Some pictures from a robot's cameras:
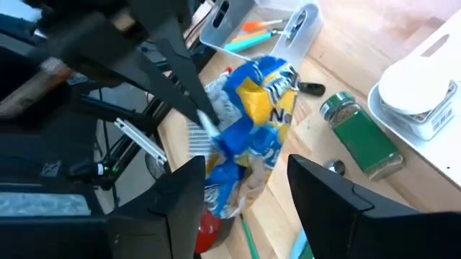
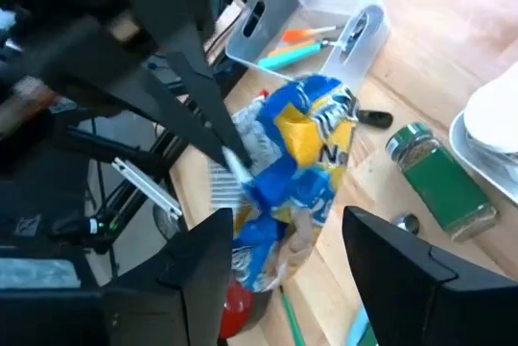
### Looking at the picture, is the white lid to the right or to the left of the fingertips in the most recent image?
right

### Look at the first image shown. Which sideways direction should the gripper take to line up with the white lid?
right

